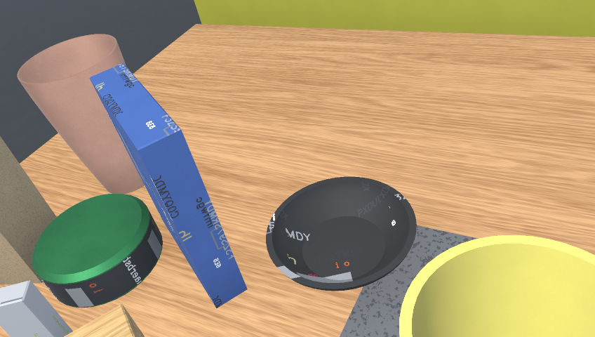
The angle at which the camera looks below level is 39°.
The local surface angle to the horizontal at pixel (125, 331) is 1°.
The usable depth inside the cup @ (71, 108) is 11.7 centimetres.
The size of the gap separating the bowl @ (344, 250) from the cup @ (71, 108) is 14.6 centimetres.
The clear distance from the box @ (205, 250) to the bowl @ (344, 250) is 2.1 centimetres.
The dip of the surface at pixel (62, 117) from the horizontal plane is 85°.
